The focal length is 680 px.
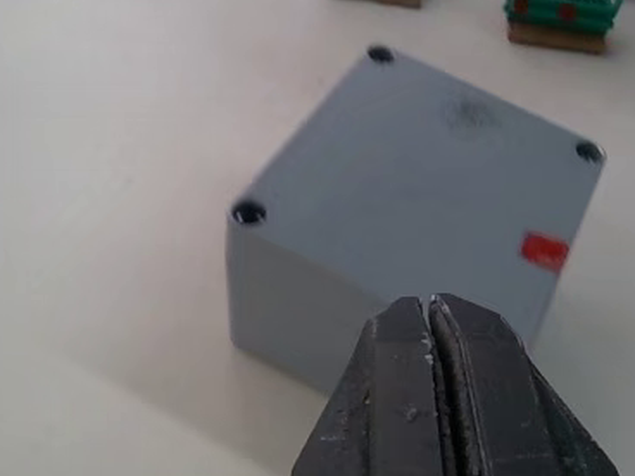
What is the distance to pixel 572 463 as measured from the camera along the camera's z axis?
0.06 metres

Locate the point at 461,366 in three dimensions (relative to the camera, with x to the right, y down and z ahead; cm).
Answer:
(1.6, 1.4, 7.2)

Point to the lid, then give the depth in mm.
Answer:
(456, 164), 168 mm

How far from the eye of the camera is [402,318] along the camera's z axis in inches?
3.22

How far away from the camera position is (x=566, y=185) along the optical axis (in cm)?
16.8

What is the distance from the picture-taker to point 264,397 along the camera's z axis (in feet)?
0.61

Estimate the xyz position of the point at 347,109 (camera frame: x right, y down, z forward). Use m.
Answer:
(0.008, -0.033, 0.175)

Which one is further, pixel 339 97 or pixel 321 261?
pixel 339 97

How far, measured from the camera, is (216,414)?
182 mm

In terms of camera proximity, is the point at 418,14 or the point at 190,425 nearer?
the point at 190,425

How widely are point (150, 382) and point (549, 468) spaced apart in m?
0.14

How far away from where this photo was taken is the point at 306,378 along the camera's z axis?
7.28 inches

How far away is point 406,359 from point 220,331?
0.13 meters

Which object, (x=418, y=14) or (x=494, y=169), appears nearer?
(x=494, y=169)

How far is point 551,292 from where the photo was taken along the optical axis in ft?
0.48

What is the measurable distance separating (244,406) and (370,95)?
0.09 m

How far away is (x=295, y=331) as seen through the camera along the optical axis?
17.0cm

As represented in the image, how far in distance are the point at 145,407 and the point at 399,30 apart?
18.8cm
